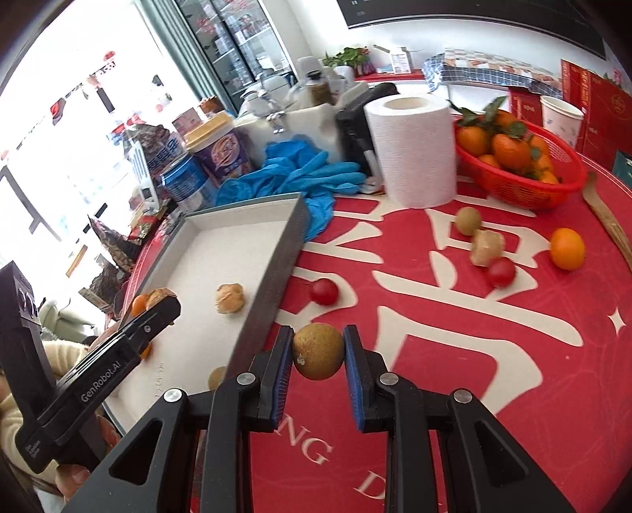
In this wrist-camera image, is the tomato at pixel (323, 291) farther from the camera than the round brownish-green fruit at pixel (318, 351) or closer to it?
farther

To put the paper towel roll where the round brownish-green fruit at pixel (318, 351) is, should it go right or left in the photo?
left

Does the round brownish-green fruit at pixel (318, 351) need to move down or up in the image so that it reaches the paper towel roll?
up

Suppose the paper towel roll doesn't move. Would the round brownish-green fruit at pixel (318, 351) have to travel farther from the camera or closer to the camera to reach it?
farther

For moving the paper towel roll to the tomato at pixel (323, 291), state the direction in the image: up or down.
down

